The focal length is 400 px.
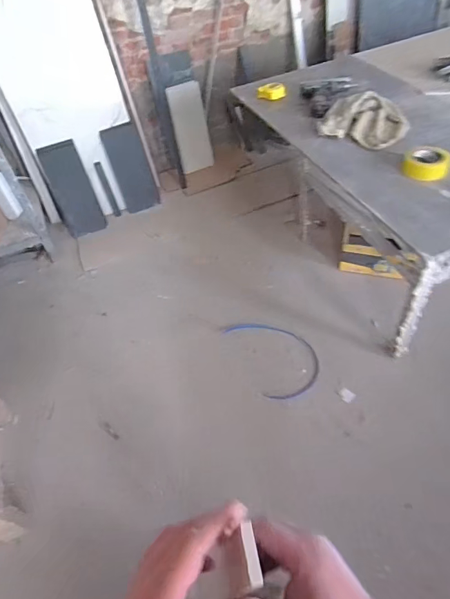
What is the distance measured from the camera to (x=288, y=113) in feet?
5.02

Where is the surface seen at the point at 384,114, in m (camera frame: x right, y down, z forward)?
(0.568, -0.657, 1.434)

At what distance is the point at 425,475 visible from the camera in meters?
1.43

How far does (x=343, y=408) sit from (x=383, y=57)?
1.60 meters

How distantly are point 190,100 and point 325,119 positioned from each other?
128.1 cm

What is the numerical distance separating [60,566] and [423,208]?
1638 millimetres

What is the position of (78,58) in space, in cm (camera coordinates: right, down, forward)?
(-75.1, -123.3, 206.4)

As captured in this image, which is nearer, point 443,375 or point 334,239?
point 443,375

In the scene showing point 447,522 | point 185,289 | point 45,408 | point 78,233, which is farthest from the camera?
point 78,233

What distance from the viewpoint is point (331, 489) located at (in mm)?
1417

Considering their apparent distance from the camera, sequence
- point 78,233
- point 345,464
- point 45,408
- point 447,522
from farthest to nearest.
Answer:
point 78,233 → point 45,408 → point 345,464 → point 447,522

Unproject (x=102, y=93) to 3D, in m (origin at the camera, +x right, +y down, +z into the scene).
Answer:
(-0.661, -1.117, 2.179)

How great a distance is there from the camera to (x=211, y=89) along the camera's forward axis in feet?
8.67

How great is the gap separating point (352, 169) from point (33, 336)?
155.7 cm

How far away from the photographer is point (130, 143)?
247.3 cm

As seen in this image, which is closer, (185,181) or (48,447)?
(48,447)

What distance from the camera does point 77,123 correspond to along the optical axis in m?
2.15

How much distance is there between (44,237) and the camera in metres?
2.13

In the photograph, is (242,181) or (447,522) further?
(242,181)

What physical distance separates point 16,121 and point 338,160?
1734mm

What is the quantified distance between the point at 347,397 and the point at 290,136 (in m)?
1.03

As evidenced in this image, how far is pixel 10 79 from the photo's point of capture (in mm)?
1998

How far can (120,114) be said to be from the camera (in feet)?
7.53
